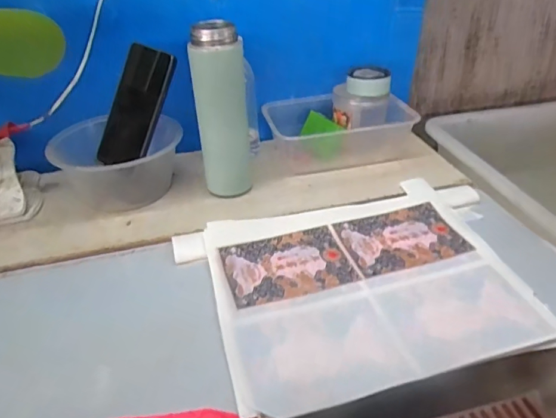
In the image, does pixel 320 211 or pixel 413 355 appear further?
pixel 320 211

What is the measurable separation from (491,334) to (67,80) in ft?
1.911

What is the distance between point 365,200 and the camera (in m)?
0.590

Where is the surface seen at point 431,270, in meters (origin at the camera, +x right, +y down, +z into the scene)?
(0.163, 0.066, 0.480)

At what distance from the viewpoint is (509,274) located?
0.470 m

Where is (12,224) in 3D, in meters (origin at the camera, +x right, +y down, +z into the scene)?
(-0.332, 0.020, 0.561)

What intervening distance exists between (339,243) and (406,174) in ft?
0.611

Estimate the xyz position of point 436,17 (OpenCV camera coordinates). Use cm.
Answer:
(24.9, -30.1, 70.7)

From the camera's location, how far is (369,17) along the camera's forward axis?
67.0 centimetres

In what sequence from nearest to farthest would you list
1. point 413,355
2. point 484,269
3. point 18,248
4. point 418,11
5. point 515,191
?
point 413,355 < point 484,269 < point 18,248 < point 515,191 < point 418,11

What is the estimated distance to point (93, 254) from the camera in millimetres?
522

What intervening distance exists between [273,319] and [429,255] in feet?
0.635

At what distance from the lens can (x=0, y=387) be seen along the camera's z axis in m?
0.576

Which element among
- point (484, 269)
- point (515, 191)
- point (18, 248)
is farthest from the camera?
point (515, 191)

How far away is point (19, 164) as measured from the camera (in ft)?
2.107

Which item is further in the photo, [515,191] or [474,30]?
[474,30]

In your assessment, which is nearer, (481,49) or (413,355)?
(413,355)

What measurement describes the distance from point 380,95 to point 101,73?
39.4 cm

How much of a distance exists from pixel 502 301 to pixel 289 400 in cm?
23.2

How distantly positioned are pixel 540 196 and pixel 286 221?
1.633ft

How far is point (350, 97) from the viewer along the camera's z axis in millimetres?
666

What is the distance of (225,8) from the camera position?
0.617 m

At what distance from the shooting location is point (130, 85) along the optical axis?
60.4cm
